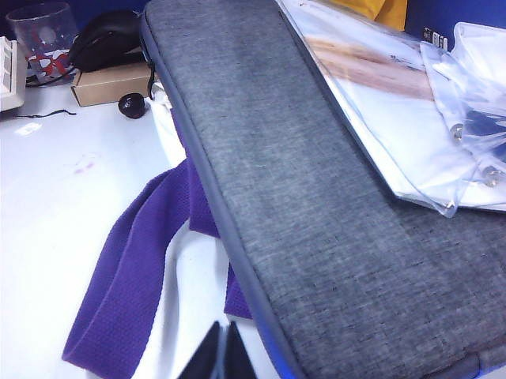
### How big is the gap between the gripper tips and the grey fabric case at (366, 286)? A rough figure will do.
0.07 m

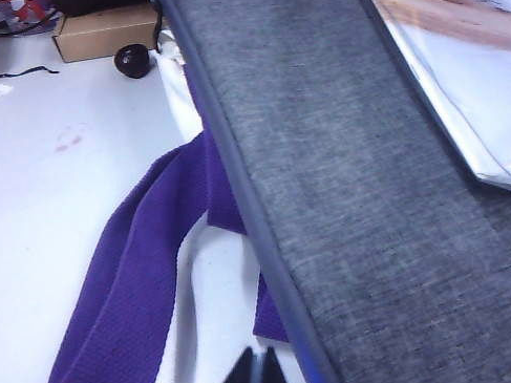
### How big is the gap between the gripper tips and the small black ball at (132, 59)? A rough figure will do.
0.37 m

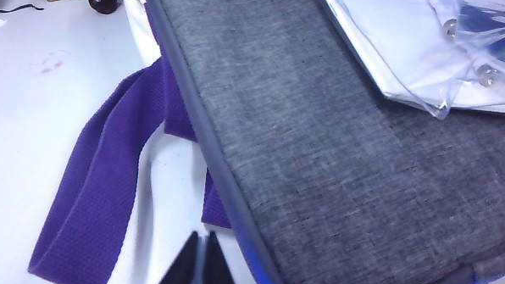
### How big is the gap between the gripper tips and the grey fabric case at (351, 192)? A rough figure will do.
0.07 m

